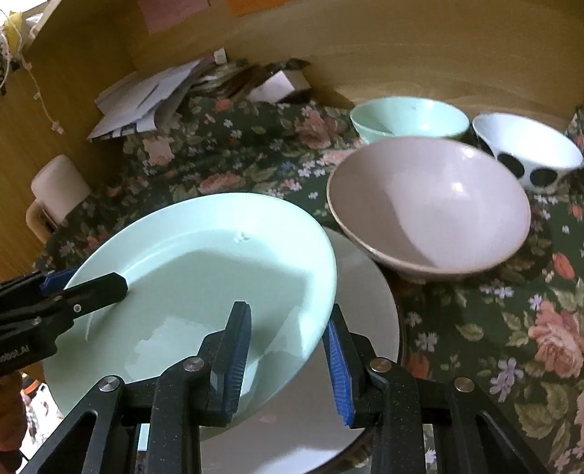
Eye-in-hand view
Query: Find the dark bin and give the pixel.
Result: I can't spot any dark bin.
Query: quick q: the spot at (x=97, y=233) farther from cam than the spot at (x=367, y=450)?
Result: Yes
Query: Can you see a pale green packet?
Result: No
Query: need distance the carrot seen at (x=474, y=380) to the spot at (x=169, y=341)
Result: This photo doesn't show any carrot.
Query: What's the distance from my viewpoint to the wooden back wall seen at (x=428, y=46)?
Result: Depth: 0.273m.
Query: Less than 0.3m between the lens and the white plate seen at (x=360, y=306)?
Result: Yes
